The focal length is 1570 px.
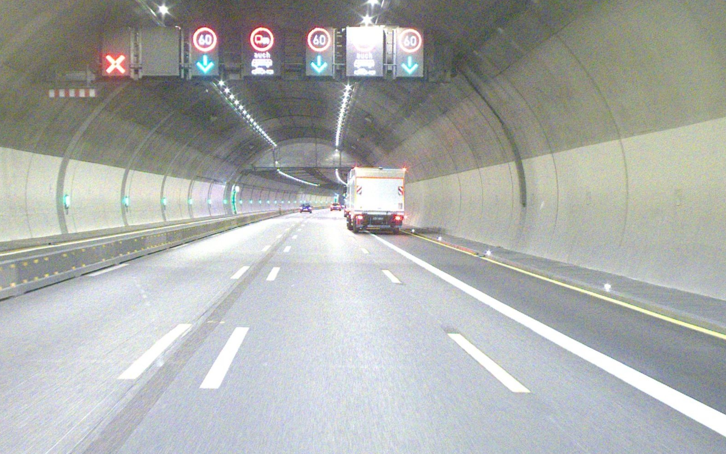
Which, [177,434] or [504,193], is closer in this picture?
[177,434]

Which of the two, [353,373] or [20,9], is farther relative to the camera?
[20,9]

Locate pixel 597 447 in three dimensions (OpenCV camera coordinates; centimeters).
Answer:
(154, 144, 1033)

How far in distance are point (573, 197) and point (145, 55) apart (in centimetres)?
1334

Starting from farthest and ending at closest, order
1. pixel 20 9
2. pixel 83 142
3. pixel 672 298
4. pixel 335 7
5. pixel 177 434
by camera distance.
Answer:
pixel 83 142 → pixel 335 7 → pixel 20 9 → pixel 672 298 → pixel 177 434

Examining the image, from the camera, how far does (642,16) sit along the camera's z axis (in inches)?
1106

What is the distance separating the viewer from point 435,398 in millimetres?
12657

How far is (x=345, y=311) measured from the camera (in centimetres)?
2244

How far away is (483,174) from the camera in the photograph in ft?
226

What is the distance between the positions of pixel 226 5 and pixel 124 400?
40781 mm

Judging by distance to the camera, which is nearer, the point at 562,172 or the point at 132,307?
the point at 132,307

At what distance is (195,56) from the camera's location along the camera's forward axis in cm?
4686

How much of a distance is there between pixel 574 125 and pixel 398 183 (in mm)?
37665

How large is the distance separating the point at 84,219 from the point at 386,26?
2024 cm

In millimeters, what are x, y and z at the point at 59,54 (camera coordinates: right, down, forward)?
(-8845, -4993, 45624)

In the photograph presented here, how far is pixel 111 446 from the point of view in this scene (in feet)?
32.0

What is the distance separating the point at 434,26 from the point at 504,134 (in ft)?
28.9

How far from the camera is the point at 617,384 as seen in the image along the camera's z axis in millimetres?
13918

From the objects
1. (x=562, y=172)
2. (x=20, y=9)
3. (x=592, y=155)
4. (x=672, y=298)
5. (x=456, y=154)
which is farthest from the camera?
(x=456, y=154)

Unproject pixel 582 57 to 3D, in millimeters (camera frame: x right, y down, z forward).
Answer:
(4894, -3763, 35088)

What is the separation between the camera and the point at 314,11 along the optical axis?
54.3 m

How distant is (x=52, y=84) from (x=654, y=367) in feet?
115

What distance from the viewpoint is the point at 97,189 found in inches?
2645
